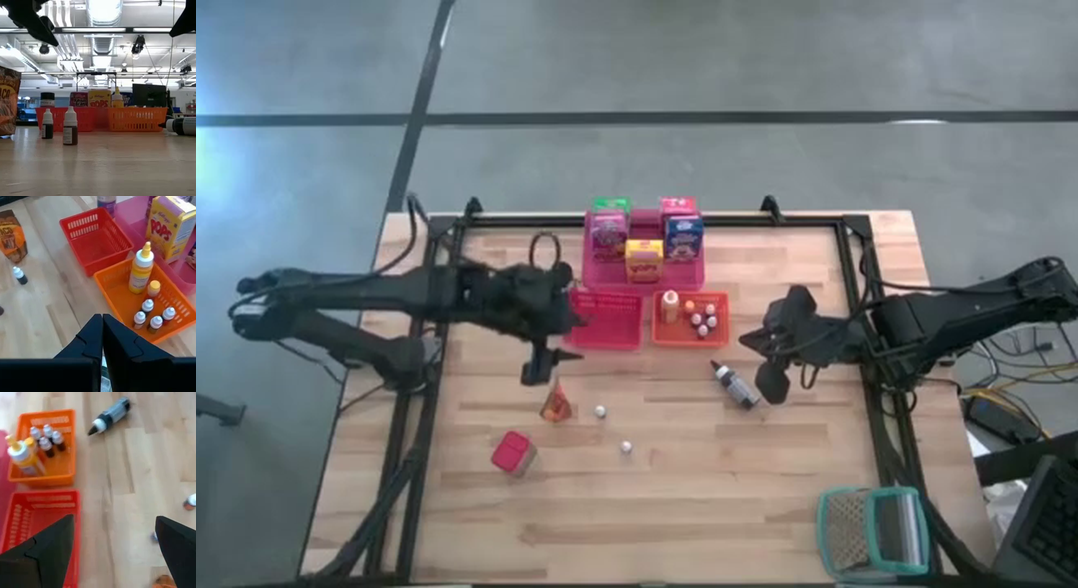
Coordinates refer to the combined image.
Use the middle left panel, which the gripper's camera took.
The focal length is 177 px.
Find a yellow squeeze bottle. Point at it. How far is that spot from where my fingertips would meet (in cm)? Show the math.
Where the fingertips would meet: pixel (105, 323), depth ≈ 10.9 cm
Yellow squeeze bottle: pixel (142, 268), depth ≈ 28.5 cm
Ahead = object depth − fingertip depth = 28.5 − 10.9 = 17.6 cm
Right of the fingertips ≈ 7.7 cm
Down from the fingertips ≈ -5.9 cm
Distance = √(ahead² + right² + down²) = √(17.6² + 7.7² + (-5.9)²) = 20.1 cm
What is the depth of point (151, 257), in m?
0.274
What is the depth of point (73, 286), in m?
0.379
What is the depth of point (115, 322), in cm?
9.1
